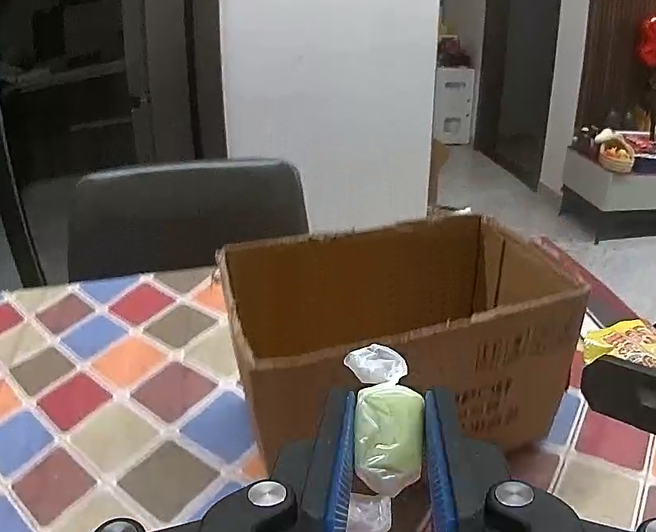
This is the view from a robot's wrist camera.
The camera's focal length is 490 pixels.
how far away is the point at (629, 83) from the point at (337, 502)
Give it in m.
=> Approximately 2.736 m.
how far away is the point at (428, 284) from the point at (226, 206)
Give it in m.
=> Approximately 0.361 m.
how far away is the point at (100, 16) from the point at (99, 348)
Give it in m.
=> Approximately 3.144 m.
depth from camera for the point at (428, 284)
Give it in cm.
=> Close to 42.8 cm.
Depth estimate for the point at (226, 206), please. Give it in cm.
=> Its depth is about 68.5 cm.
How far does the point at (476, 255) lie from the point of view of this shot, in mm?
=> Close to 426 mm.
